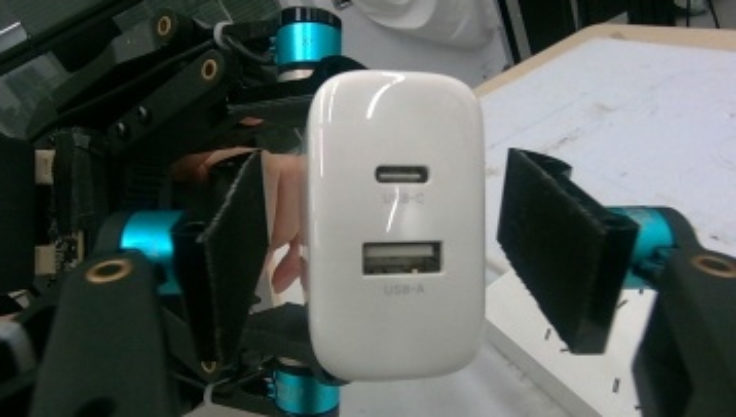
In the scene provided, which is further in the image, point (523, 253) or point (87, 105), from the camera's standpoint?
point (87, 105)

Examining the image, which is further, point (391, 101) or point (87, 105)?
point (87, 105)

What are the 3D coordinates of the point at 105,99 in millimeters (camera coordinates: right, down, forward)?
(-75, -31, 124)

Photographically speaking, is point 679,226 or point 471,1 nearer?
point 679,226

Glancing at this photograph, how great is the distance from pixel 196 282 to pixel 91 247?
0.231ft

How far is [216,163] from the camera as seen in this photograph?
6.26 inches

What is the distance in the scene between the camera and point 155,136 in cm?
12.0

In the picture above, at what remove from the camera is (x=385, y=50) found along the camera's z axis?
1.784 m

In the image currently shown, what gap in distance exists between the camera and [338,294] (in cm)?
7.6

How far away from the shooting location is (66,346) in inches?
2.12

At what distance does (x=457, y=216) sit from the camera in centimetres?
7.6

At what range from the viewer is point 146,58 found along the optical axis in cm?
11.6

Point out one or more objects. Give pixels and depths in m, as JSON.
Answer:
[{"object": "white charger", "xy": [395, 229], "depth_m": 0.075}]

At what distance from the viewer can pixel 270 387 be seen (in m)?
0.112

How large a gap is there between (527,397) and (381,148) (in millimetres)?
231

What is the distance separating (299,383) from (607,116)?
45.1cm

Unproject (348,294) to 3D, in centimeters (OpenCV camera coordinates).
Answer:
(-0.3, 1.5, 7.6)
